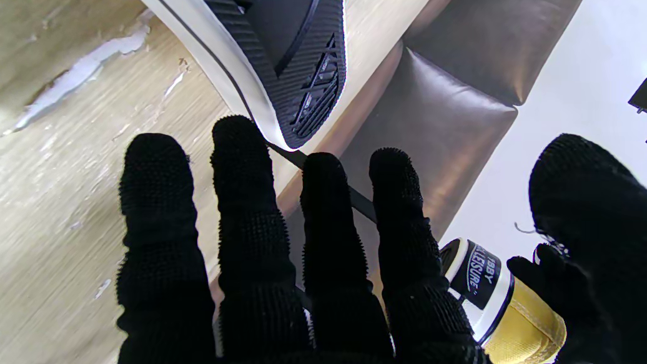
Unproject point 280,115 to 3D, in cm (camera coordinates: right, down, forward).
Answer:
(-1.9, -3.0, 15.0)

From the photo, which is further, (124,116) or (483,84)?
(483,84)

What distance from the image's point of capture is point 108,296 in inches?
9.64

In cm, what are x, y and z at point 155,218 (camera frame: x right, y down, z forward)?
(-4.1, 0.9, 8.6)

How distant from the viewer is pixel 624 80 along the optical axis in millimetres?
497

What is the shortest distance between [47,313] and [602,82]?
690 mm

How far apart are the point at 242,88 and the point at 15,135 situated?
3.08 inches

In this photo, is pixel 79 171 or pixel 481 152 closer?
pixel 79 171

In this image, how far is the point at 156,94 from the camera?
0.534ft

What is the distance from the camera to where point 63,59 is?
0.114 meters

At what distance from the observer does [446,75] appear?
51.8cm

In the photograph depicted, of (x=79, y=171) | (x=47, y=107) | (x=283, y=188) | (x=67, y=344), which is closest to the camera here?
(x=47, y=107)

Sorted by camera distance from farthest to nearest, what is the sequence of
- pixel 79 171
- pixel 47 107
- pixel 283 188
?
pixel 283 188 > pixel 79 171 > pixel 47 107

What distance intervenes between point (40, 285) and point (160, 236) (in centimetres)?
14.2

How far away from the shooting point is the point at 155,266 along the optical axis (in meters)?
0.083

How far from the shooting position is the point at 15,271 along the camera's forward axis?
0.156 meters

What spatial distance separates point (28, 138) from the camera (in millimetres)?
121

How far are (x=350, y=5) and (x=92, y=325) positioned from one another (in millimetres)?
324

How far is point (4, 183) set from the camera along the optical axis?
4.89 inches

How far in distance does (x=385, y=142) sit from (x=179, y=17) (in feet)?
1.422

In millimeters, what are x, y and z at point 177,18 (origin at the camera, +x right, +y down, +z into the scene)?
(-40, -45, 92)

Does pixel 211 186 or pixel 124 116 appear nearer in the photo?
pixel 124 116

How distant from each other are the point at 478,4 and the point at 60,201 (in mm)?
614
